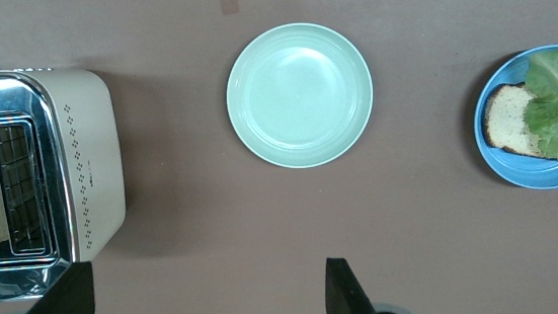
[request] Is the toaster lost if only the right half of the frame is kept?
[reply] yes
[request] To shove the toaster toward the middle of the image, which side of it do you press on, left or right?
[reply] left
